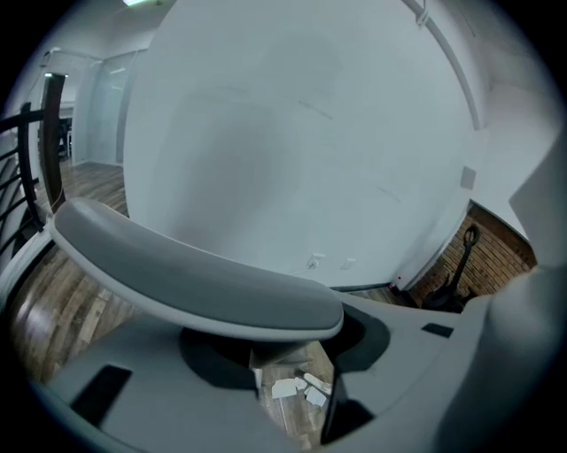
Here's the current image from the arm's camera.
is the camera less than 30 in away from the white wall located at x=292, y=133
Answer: Yep
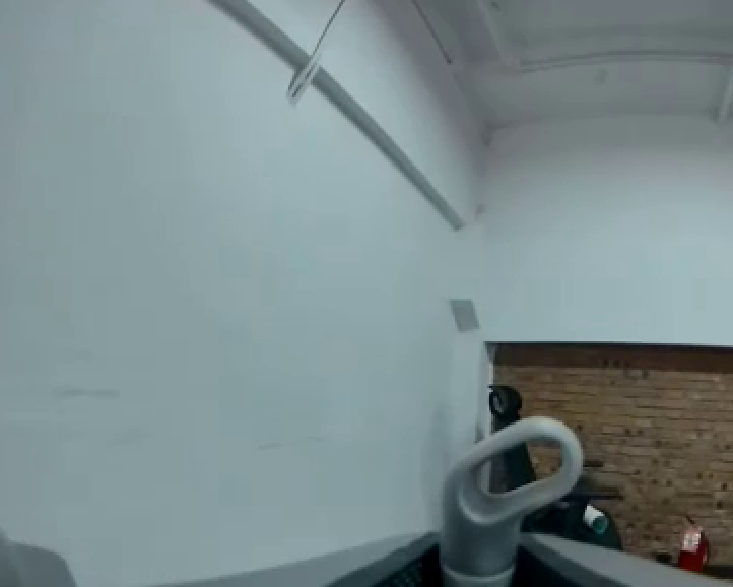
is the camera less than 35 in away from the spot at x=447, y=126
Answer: Nope
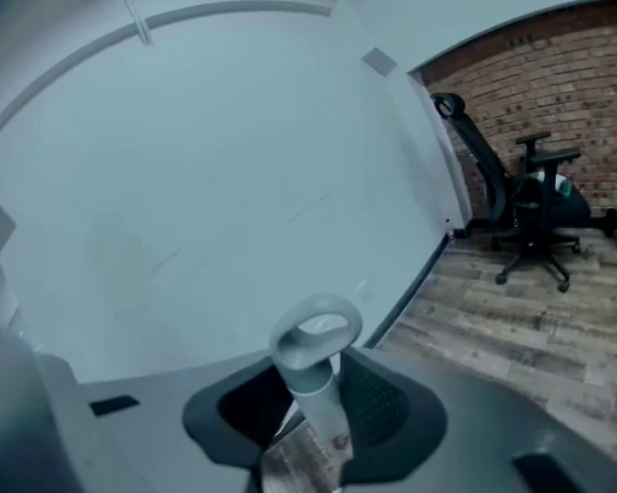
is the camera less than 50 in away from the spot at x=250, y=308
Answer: Yep
